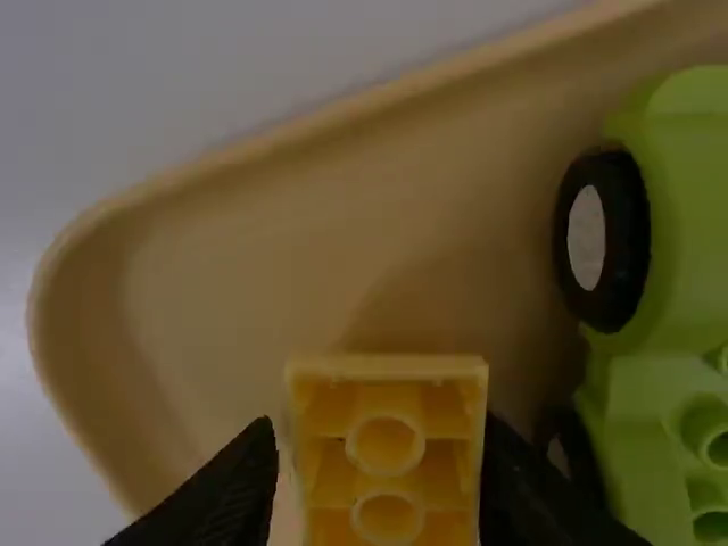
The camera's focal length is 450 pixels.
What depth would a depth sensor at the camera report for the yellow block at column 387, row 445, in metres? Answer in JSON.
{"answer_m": 0.077}
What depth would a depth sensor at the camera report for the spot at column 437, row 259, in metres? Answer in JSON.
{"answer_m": 0.092}
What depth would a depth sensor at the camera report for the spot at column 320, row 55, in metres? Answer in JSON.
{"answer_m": 0.081}
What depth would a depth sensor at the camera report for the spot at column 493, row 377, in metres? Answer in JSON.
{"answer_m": 0.099}
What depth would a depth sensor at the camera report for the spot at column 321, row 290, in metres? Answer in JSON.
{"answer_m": 0.096}
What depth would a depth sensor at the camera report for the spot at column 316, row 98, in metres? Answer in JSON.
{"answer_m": 0.083}
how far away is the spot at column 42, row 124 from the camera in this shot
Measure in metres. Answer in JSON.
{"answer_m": 0.088}
